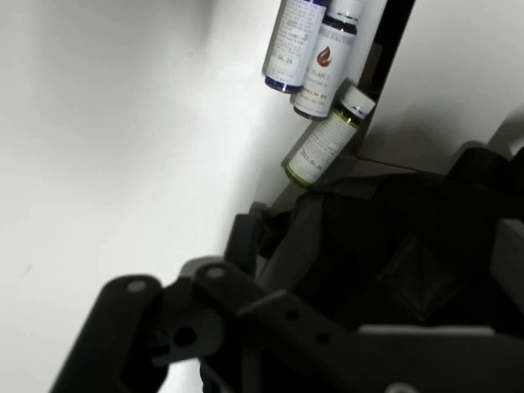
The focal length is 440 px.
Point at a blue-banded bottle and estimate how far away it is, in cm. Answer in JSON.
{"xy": [297, 35], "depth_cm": 26.8}
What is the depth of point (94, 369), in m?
0.08
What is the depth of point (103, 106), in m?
0.29
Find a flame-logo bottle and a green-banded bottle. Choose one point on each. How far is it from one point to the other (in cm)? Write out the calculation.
Flame-logo bottle: at (329, 66), depth: about 27.8 cm
Green-banded bottle: at (328, 142), depth: about 30.4 cm
Offset across the image: about 4.5 cm
Depth offset = 30.4 - 27.8 = 2.6 cm
Straight-line distance = sqrt(offset across the image^2 + depth offset^2) = sqrt(4.5^2 + 2.6^2) = 5.2 cm
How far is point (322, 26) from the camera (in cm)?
27.2
